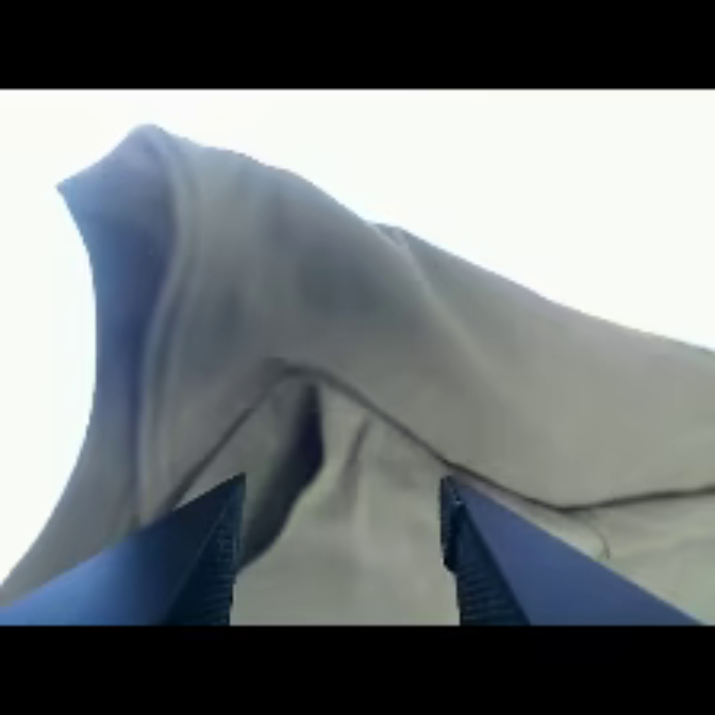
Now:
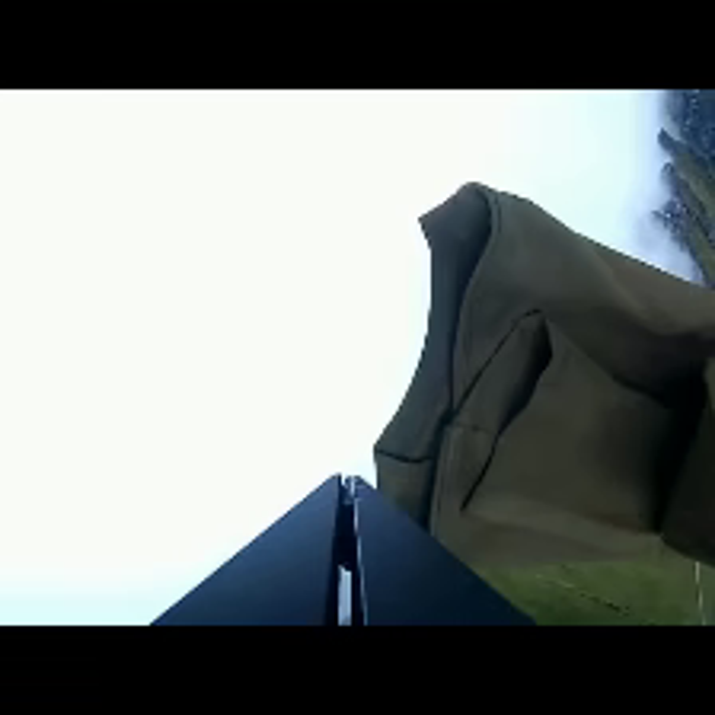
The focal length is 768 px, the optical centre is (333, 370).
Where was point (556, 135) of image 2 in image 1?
out of view
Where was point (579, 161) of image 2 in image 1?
out of view
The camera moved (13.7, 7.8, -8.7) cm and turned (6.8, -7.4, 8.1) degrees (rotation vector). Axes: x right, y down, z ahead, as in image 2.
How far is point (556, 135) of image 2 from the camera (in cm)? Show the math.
In image 1: out of view, so can't triangulate
Depth ≈ 44.2 cm
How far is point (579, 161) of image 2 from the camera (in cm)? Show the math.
In image 1: out of view, so can't triangulate
Depth ≈ 45.2 cm
